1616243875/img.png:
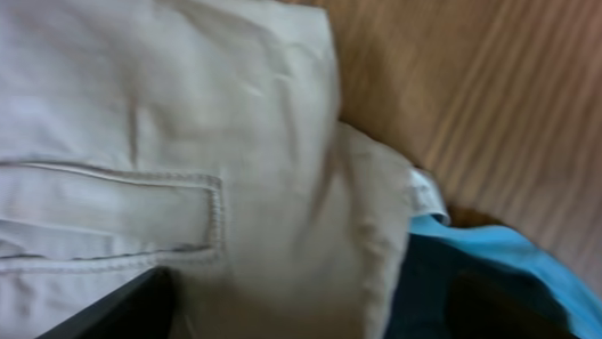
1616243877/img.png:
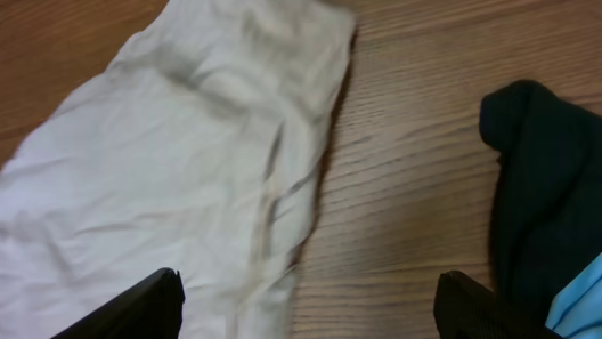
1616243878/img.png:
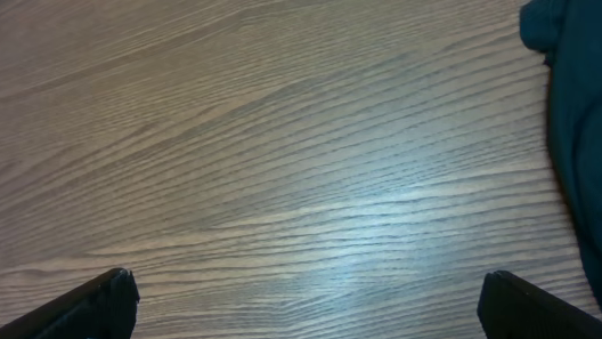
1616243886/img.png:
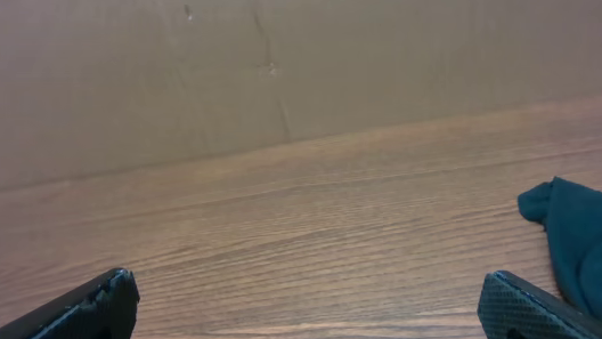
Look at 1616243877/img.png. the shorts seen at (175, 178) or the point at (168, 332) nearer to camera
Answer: point at (168, 332)
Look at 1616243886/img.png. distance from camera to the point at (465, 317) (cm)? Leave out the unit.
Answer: 28
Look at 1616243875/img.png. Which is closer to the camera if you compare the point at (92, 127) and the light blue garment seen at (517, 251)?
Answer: point at (92, 127)
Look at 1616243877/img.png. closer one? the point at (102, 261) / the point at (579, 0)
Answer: point at (579, 0)
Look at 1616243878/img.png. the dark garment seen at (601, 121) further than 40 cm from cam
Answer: No
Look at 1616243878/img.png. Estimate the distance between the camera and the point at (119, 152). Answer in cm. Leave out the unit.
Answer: 39
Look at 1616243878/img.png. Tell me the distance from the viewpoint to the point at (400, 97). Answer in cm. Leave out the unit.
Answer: 32
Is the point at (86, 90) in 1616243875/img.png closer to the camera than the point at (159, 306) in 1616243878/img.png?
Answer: Yes
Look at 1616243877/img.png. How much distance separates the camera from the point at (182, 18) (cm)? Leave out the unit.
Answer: 37
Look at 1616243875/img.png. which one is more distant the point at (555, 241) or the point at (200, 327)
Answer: point at (555, 241)
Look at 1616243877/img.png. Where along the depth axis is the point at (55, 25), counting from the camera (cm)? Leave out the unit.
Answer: 42
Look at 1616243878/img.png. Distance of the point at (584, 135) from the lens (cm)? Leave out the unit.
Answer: 25
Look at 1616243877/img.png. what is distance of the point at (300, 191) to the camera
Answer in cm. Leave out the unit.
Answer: 33
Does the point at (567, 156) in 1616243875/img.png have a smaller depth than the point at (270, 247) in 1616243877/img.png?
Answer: Yes
